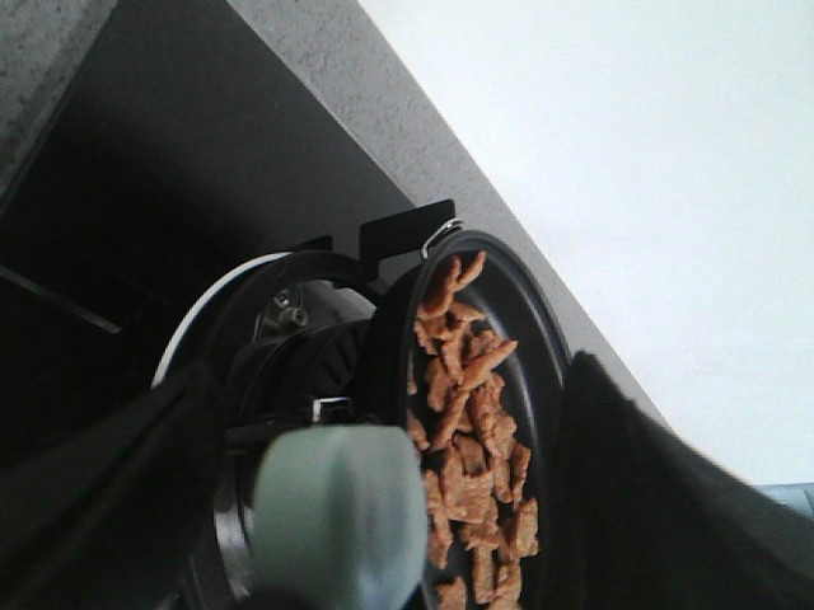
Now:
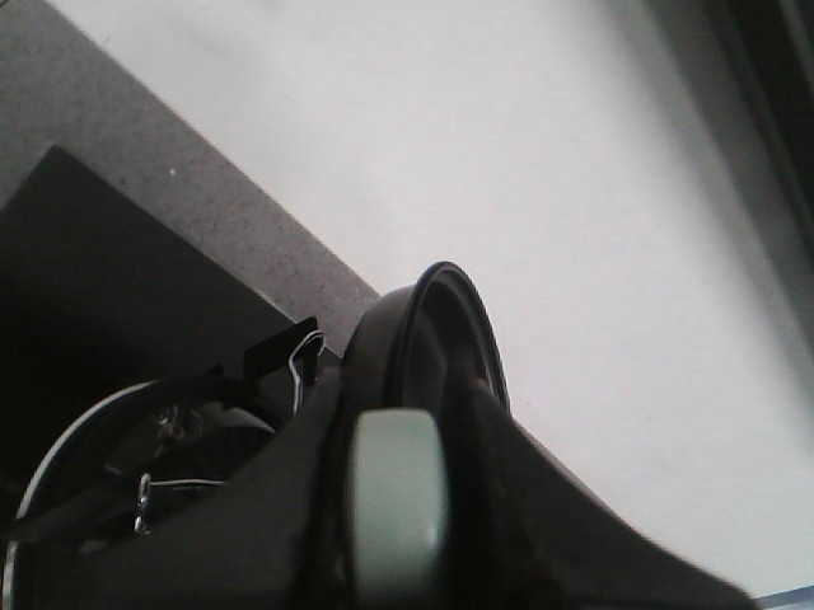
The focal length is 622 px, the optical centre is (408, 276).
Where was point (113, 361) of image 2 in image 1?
[228, 225]
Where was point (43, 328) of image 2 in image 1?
[157, 180]
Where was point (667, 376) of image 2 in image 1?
[754, 287]
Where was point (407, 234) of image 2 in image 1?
[527, 98]
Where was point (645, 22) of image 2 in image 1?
out of view
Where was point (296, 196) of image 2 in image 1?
[410, 34]
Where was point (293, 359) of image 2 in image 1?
[427, 246]
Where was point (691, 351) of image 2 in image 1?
[792, 267]
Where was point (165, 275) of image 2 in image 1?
[277, 122]
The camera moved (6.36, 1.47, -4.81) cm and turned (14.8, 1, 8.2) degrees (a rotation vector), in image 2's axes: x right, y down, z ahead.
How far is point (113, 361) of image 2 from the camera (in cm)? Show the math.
In image 1: (228, 225)
Lens distortion: small
Without the rotation = (228, 225) rotated by (-14.8, -1, -8.2) degrees = (219, 414)
Parallax in x = 219 − 113 = 106 px
Pixels from centre = 219 − 408 = -189 px
Depth = (focal length × move right − pixels from centre × move ahead) ÷ parallax = (622 × 6.36 − (-189) × (-4.81)) ÷ 106 = (3955.92 − 909.09) ÷ 106 = 3046.83 ÷ 106 = 28.7 cm
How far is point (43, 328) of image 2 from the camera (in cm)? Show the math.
In image 1: (157, 180)
Lens distortion: small
Without the rotation = (157, 180) rotated by (-14.8, -1, -8.2) degrees = (144, 379)
Parallax in x = 144 − 43 = 101 px
Pixels from centre = 144 − 408 = -264 px
Depth = (focal length × move right − pixels from centre × move ahead) ÷ parallax = (622 × 6.36 − (-264) × (-4.81)) ÷ 101 = (3955.92 − 1269.84) ÷ 101 = 2686.08 ÷ 101 = 26.6 cm
